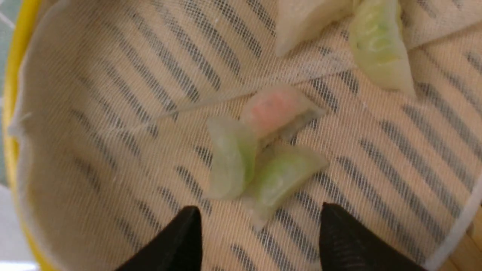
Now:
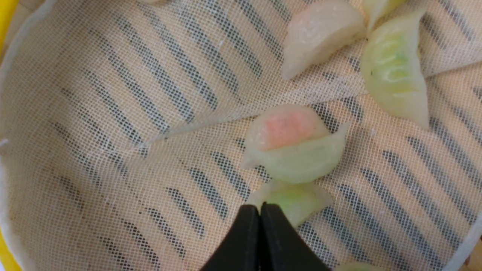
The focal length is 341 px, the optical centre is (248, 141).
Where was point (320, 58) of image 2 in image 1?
[312, 35]
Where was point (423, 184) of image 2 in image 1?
[420, 152]
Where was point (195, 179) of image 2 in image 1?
[200, 156]
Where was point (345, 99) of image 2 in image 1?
[338, 72]
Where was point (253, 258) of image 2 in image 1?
on the gripper
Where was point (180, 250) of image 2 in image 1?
hidden
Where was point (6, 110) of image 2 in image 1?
[31, 91]
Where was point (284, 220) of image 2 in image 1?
on the gripper
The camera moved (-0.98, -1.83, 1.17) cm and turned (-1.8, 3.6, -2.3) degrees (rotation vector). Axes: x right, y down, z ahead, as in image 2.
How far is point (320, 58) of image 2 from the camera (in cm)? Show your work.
Match in image 1: (312, 35)
Lens distortion: small
Corrected for the turn = (312, 35) rotated by (1.8, -3.6, 2.3) degrees = (295, 27)
Disparity in y = 27 - 58 = -31 px
Pixels from centre = 27 - 141 = -114 px
Depth = (focal length * move down - pixels from centre * move ahead) / disparity = (341 * (-1.83) - (-114) * 1.17) / (-31) = (-624.03 - (-133.38)) / (-31) = -490.65 / (-31) = 15.8 cm
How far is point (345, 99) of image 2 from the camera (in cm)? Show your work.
Match in image 1: (338, 72)
Lens distortion: small
Corrected for the turn = (338, 72) rotated by (1.8, -3.6, 2.3) degrees = (319, 65)
Disparity in y = 65 - 99 = -34 px
Pixels from centre = 65 - 141 = -76 px
Depth = (focal length * move down - pixels from centre * move ahead) / disparity = (341 * (-1.83) - (-76) * 1.17) / (-34) = (-624.03 - (-88.92)) / (-34) = -535.11 / (-34) = 15.7 cm
